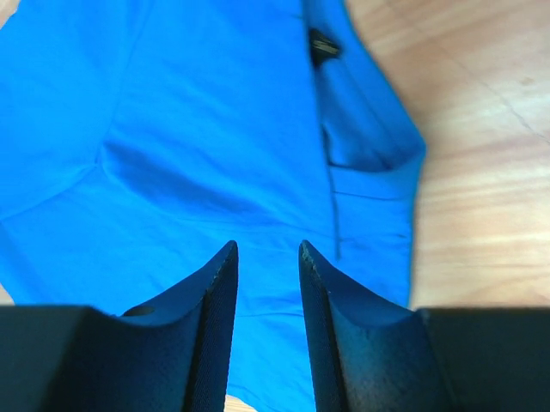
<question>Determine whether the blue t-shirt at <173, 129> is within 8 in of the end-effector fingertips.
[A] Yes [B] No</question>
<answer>[A]</answer>
